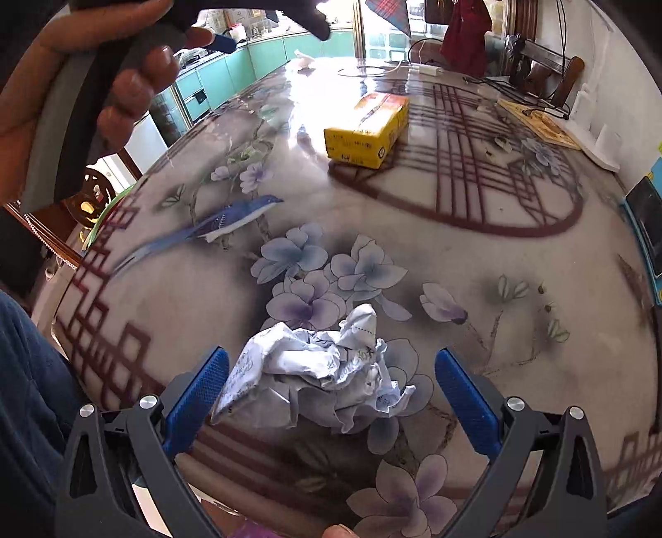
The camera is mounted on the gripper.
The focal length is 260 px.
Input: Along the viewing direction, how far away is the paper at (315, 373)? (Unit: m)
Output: Around 0.092 meters.
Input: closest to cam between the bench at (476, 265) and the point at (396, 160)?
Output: I'd say the bench at (476, 265).
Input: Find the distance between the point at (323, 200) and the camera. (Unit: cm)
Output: It's roughly 21.6 centimeters from the lens.
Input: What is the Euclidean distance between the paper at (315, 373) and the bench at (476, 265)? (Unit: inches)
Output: They're about 5.7 inches apart.
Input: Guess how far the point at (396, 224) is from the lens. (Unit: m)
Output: The depth is 0.195 meters.
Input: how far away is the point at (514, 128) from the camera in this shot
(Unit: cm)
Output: Somewhere near 28.2 centimeters.
